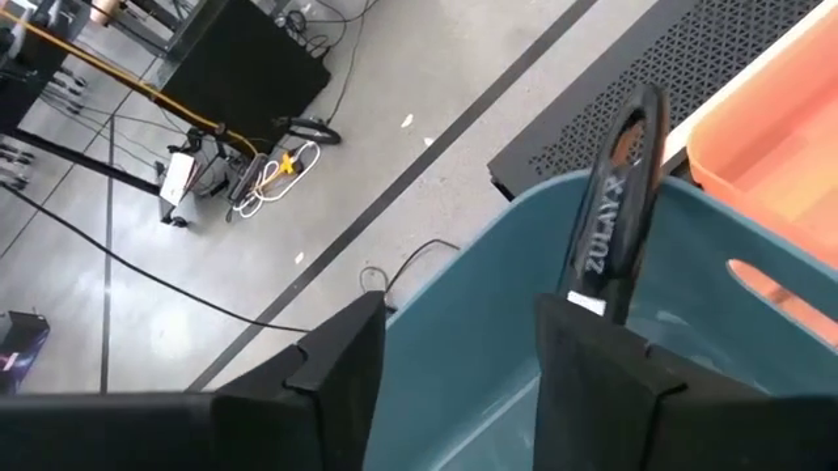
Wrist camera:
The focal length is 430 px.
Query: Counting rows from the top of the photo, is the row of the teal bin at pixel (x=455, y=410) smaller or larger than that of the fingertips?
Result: larger
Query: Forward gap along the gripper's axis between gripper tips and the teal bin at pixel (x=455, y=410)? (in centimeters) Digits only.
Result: 9.7
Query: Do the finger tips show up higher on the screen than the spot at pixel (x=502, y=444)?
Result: yes
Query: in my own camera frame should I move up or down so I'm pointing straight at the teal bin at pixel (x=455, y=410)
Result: down
